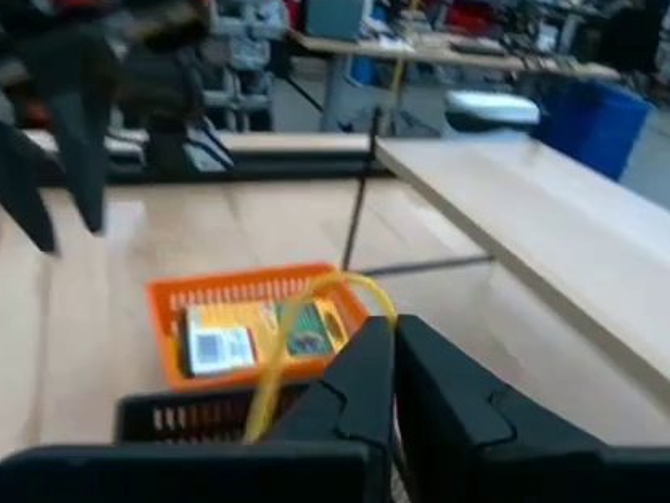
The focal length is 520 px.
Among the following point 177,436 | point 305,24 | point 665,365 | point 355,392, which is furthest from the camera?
point 305,24

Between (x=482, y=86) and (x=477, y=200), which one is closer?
(x=477, y=200)

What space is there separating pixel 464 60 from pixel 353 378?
2582 millimetres

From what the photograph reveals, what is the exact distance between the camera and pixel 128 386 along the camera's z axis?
0.380 metres

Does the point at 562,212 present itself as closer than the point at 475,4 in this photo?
Yes

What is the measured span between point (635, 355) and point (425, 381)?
0.746 ft

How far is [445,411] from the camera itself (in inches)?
2.68

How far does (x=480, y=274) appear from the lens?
1.935 ft

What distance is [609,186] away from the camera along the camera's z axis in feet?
1.531

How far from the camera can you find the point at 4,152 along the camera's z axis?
217mm

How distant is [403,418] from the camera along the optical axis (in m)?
0.088

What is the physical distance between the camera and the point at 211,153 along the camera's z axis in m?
0.687

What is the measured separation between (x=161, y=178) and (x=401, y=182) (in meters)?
0.344

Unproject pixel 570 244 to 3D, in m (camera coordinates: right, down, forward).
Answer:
(0.160, -0.005, 0.350)

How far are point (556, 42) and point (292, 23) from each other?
6.013ft

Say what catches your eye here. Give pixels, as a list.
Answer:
- yellow rubber band [322, 303]

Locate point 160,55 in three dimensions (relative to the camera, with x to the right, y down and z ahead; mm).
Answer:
(-88, -98, 260)

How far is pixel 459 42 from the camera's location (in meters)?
2.723
